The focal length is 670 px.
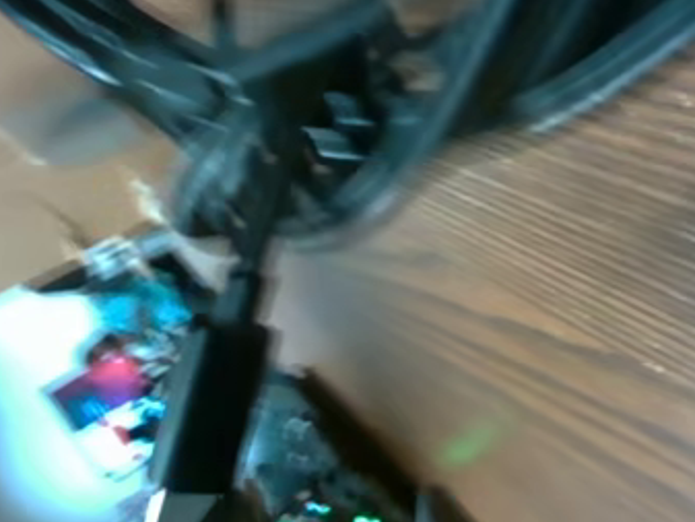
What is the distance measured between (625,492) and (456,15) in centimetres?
14.2

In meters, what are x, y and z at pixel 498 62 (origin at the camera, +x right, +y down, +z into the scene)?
(0.029, -0.038, 0.130)

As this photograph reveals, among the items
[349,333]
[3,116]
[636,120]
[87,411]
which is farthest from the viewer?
[87,411]

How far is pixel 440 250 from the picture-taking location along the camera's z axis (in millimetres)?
221

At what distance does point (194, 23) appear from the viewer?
1.086ft

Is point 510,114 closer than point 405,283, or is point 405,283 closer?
point 510,114

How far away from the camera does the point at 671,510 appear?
17.8 cm

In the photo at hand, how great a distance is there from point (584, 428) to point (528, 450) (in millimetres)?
45

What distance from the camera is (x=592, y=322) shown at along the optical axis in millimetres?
167

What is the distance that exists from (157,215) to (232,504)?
2.630ft

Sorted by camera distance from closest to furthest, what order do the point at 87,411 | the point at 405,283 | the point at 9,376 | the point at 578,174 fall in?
the point at 578,174 → the point at 405,283 → the point at 87,411 → the point at 9,376

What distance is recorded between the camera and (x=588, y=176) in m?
0.143

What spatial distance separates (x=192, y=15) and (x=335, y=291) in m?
0.153

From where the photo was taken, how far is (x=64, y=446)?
8.948 ft

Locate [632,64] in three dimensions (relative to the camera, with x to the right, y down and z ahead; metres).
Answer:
(0.050, -0.034, 0.116)

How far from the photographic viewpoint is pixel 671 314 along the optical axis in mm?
141

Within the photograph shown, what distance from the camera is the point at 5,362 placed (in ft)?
8.621

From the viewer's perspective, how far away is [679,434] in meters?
0.159

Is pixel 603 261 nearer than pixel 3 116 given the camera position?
Yes

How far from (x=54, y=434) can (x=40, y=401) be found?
0.150m

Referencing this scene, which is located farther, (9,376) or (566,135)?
(9,376)

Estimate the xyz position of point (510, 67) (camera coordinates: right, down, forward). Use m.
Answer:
(0.031, -0.037, 0.129)

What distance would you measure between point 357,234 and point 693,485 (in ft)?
0.514
